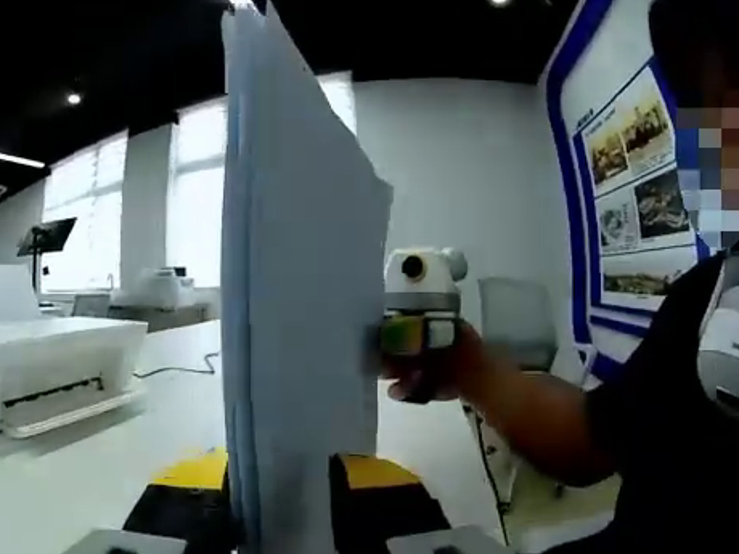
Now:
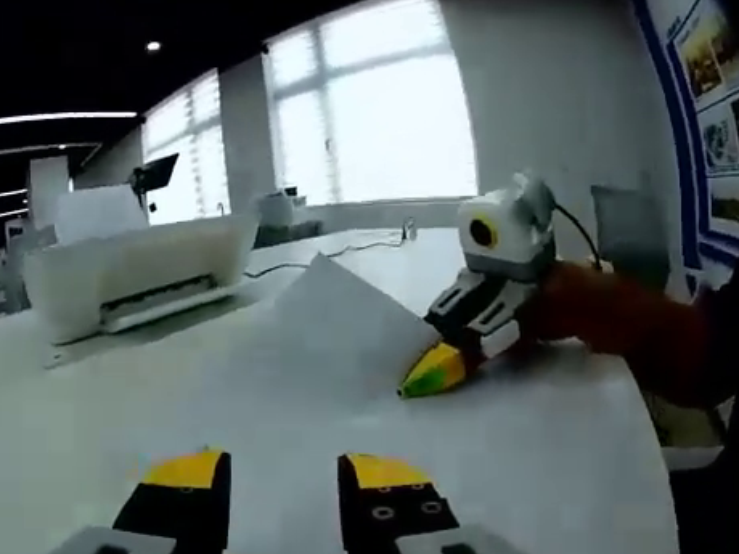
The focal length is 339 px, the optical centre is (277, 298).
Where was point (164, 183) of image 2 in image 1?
[59, 248]
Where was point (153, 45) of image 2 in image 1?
[74, 98]
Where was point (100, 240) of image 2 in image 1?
[1, 345]
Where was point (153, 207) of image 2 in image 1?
[46, 271]
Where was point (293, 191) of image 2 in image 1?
[182, 272]
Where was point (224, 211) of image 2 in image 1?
[113, 284]
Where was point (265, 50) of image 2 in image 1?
[176, 120]
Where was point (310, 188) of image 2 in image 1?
[200, 271]
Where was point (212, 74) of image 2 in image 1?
[122, 137]
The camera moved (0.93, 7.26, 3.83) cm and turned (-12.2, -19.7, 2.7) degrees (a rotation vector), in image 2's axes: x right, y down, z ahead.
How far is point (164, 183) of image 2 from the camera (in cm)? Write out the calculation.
Match in image 1: (59, 248)
Lens distortion: too large to triangulate
Depth ≈ 256.4 cm
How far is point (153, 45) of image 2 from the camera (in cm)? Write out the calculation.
Match in image 1: (74, 98)
Lens distortion: too large to triangulate
Depth ≈ 216.3 cm
